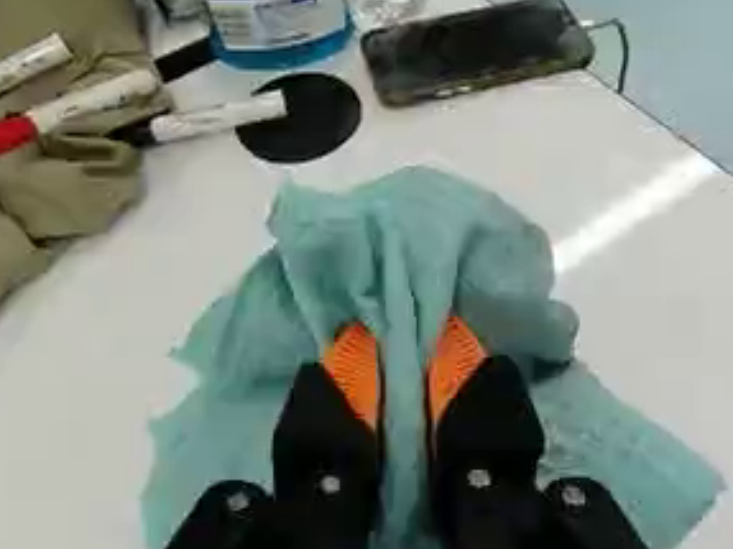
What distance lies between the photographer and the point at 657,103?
1.46 metres

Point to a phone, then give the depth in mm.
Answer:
(478, 49), 434 mm

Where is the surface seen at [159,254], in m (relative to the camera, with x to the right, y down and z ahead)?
(-0.127, -0.014, 0.383)

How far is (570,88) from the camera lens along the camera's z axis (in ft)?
1.37

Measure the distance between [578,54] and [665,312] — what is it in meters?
0.20

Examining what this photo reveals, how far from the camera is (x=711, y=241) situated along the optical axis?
34.1 cm

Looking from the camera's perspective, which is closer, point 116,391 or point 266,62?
point 116,391

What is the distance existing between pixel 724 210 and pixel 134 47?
1.384 ft

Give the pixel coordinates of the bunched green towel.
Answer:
(440, 254)

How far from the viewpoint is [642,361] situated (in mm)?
309

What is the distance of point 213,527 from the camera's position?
0.402 ft

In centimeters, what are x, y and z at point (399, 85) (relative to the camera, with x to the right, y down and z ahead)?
(2.4, -13.4, 42.2)

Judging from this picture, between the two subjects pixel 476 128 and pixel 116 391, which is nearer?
pixel 116 391

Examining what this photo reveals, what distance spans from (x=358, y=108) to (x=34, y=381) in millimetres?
262

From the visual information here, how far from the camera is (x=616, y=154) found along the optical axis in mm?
382

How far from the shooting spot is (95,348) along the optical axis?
35.2cm

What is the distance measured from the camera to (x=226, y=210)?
1.300 feet

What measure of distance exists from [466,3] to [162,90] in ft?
0.80
